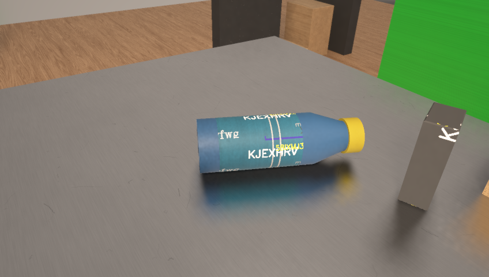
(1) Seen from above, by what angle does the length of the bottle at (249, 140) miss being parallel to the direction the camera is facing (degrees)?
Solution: Roughly 80 deg.
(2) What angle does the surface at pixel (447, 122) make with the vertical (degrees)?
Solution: Roughly 90 deg.
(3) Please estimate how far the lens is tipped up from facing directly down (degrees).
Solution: Roughly 57 deg.
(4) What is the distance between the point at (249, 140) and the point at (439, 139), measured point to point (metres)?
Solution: Roughly 0.129 meters.
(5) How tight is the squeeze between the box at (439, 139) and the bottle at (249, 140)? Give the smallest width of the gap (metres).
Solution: Roughly 0.038 meters.
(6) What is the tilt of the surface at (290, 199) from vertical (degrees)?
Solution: Roughly 90 deg.
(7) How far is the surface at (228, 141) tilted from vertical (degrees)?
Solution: Roughly 38 deg.
